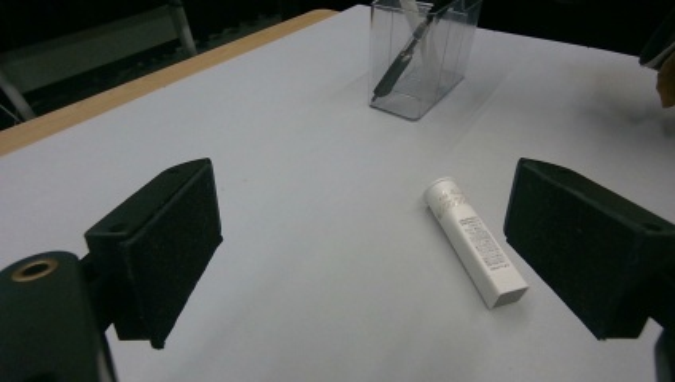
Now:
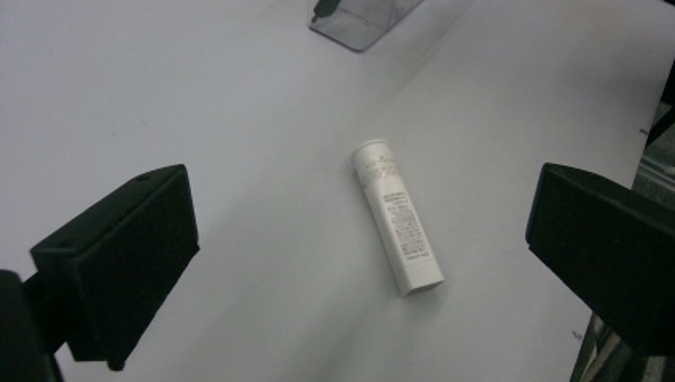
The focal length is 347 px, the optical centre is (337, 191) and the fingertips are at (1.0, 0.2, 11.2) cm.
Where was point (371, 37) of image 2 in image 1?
[423, 108]
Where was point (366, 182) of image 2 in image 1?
[442, 212]
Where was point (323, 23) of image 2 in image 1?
[381, 101]
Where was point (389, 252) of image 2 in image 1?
[470, 269]
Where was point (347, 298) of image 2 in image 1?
[437, 311]
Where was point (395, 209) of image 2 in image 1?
[471, 230]
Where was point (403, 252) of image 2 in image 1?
[486, 264]
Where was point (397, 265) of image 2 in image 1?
[480, 277]
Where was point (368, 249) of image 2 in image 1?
[450, 269]
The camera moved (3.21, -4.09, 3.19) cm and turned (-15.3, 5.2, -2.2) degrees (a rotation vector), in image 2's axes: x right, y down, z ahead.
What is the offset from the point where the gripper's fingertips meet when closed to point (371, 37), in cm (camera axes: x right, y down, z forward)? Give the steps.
Same point in image 1: (423, 108)
Lens distortion: small
Without the rotation = (423, 108) rotated by (15.3, -5.2, 2.2) degrees = (403, 7)
Disparity in x = 403 - 371 = 32 px
Pixels from centre = 403 - 337 = 66 px
Depth = (focal length * move right - pixels from centre * move ahead) / disparity = (347 * 3.21 - 66 * 3.19) / 32 = (1113.87 - 210.54) / 32 = 903.33 / 32 = 28.2 cm
Right of the camera = (x - centre x) * depth / focal length = (371 - 337) * 28.2 / 347 = 2.8 cm
Down from the camera = (y - centre y) * depth / focal length = (37 - 191) * 28.2 / 347 = -12.5 cm
From the fingertips = (right, down, depth) - fingertips = (2.8, -12.5, 28.2) - (1.0, 0.2, 11.2) = (1.8, -12.7, 17.0) cm
Would the fingertips close on that exact spot? no
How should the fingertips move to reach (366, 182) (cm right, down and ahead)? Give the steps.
Same point in image 1: (442, 212)
Lens distortion: small
Without the rotation = (442, 212) rotated by (15.3, -5.2, 2.2) degrees = (411, 122)
Disparity in y = 122 - 182 = -60 px
Pixels from centre = 122 - 191 = -69 px
Depth = (focal length * move down - pixels from centre * move ahead) / disparity = (347 * (-4.09) - (-69) * 3.19) / (-60) = (-1419.23 - (-220.11)) / (-60) = -1199.12 / (-60) = 20.0 cm
Right of the camera = (x - centre x) * depth / focal length = (366 - 337) * 20.0 / 347 = 1.7 cm
Down from the camera = (y - centre y) * depth / focal length = (182 - 191) * 20.0 / 347 = -0.5 cm
From the fingertips = (right, down, depth) - fingertips = (1.7, -0.5, 20.0) - (1.0, 0.2, 11.2) = (0.7, -0.7, 8.8) cm
Would the fingertips close on that exact spot? no
